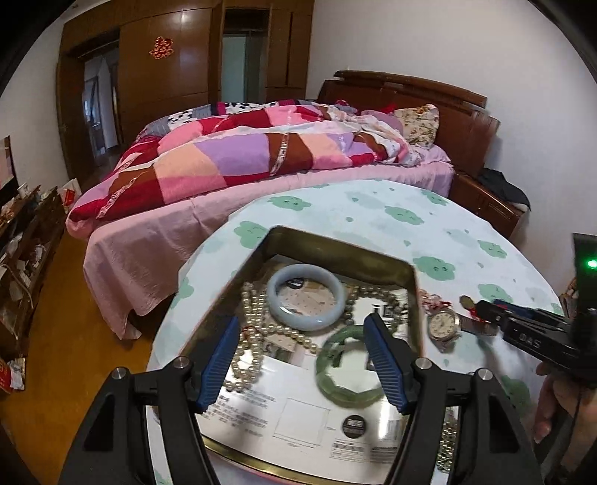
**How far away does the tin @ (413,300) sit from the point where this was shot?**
Around 18.5 centimetres.

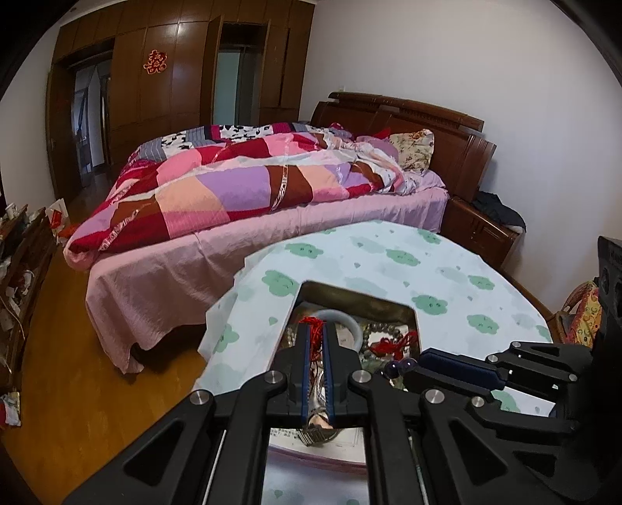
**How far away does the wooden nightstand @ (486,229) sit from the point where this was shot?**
Around 119.3 centimetres.

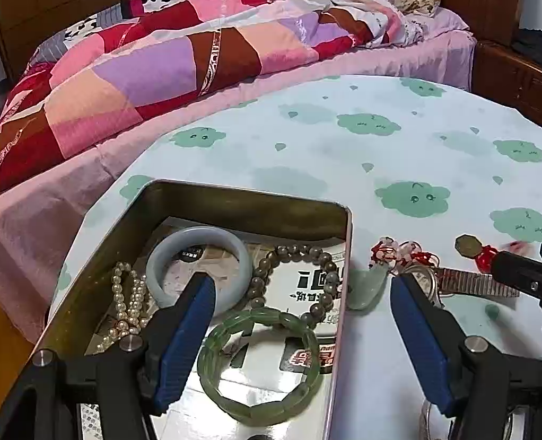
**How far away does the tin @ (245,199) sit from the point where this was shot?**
Around 22.4 centimetres.

